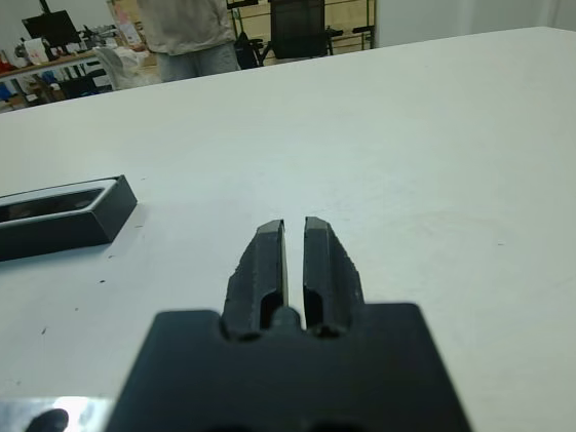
depth of point (x=435, y=90): 37.4 centimetres
measured distance point (x=393, y=72) to point (x=146, y=297): 47.4 centimetres
deeper object, point (x=146, y=297) vs point (x=345, y=31): point (x=345, y=31)
point (x=393, y=72) distance from viewpoint: 47.2 centimetres
camera range to point (x=474, y=194): 18.0 centimetres
